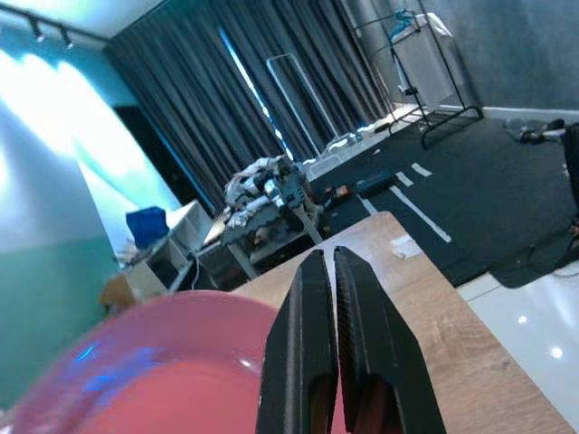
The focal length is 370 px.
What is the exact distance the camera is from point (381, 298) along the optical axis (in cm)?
7.9

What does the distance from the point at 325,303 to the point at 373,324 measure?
0.038 feet

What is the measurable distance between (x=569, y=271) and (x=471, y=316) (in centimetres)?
103.0

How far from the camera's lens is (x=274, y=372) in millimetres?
67

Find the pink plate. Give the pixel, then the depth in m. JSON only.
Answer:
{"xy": [162, 371], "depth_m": 0.203}

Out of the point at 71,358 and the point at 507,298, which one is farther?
the point at 507,298

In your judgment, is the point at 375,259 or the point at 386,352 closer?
the point at 386,352

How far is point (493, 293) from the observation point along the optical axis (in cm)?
113.9

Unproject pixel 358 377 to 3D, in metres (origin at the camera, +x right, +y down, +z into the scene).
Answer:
(0.013, 0.030, 0.066)

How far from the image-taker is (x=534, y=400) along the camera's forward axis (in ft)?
0.69

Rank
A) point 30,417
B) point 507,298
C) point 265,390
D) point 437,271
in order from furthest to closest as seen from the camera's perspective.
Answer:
point 507,298, point 437,271, point 30,417, point 265,390

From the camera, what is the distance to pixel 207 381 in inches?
7.72

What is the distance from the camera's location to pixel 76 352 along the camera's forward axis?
0.21 m

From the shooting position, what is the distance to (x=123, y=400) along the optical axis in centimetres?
19.8

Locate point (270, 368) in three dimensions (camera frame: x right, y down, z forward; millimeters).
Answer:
(-4, 29, 69)

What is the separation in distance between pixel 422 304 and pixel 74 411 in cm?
27.6

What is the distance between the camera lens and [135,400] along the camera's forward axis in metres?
0.20

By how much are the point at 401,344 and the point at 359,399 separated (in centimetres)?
1.3
